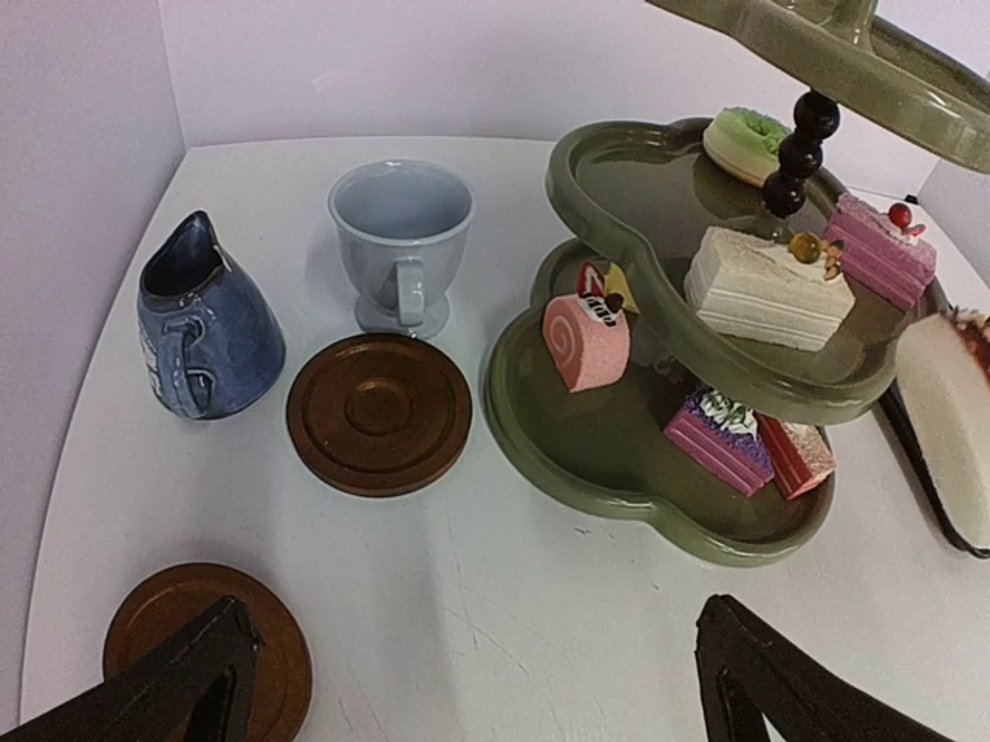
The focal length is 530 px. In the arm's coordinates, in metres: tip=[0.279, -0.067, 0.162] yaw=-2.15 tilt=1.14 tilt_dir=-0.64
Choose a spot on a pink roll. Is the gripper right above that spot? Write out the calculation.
Pink roll: at (585, 336)
Going straight down, the gripper lands at: (434, 687)
Error right in the picture ~ 0.076 m
Error up in the picture ~ 0.188 m
Picture right, in the arm's axes = (cos(yaw), sin(yaw)) = (cos(-2.15), sin(-2.15)) = (-0.547, -0.837)
Picture up, in the arm's axes = (-sin(yaw), cos(yaw)) = (0.837, -0.547)
Move = error right * picture right + error up * picture up = 0.076 * (-0.547, -0.837) + 0.188 * (0.837, -0.547) = (0.116, -0.166) m
New position = tip + move = (0.279, -0.067) + (0.116, -0.166) = (0.395, -0.233) m
Length of the move = sqrt(0.116**2 + (-0.166)**2) = 0.203 m
Lined up (within 0.02 m)? 0.203 >= 0.02, so no
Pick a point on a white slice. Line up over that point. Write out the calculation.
White slice: at (747, 286)
Going straight down, the gripper lands at: (434, 687)
Error right in the picture ~ 0.102 m
Error up in the picture ~ 0.119 m
Picture right, in the arm's axes = (cos(yaw), sin(yaw)) = (cos(-2.15), sin(-2.15)) = (-0.547, -0.837)
Picture up, in the arm's axes = (-sin(yaw), cos(yaw)) = (0.837, -0.547)
Move = error right * picture right + error up * picture up = 0.102 * (-0.547, -0.837) + 0.119 * (0.837, -0.547) = (0.044, -0.150) m
New position = tip + move = (0.279, -0.067) + (0.044, -0.150) = (0.323, -0.217) m
Length of the move = sqrt(0.044**2 + (-0.150)**2) = 0.156 m
Lined up before the move (within 0.02 m)? 0.156 >= 0.02, so no
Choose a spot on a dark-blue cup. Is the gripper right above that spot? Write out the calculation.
Dark-blue cup: at (211, 336)
Going straight down, the gripper lands at: (434, 687)
Error right in the picture ~ -0.133 m
Error up in the picture ~ 0.156 m
Picture right, in the arm's axes = (cos(yaw), sin(yaw)) = (cos(-2.15), sin(-2.15)) = (-0.547, -0.837)
Picture up, in the arm's axes = (-sin(yaw), cos(yaw)) = (0.837, -0.547)
Move = error right * picture right + error up * picture up = -0.133 * (-0.547, -0.837) + 0.156 * (0.837, -0.547) = (0.203, 0.026) m
New position = tip + move = (0.279, -0.067) + (0.203, 0.026) = (0.482, -0.041) m
Length of the move = sqrt(0.203**2 + 0.026**2) = 0.205 m
Lined up (within 0.02 m)? 0.205 >= 0.02, so no
